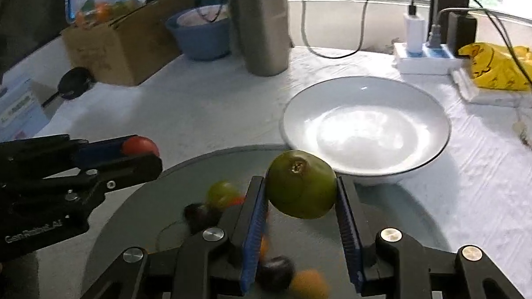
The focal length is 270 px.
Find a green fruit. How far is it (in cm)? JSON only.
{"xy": [300, 182], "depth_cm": 10.5}
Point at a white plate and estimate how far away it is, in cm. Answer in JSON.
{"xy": [376, 128], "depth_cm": 29.3}
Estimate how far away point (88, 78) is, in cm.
45.1
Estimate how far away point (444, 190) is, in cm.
21.9
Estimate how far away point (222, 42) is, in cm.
47.5
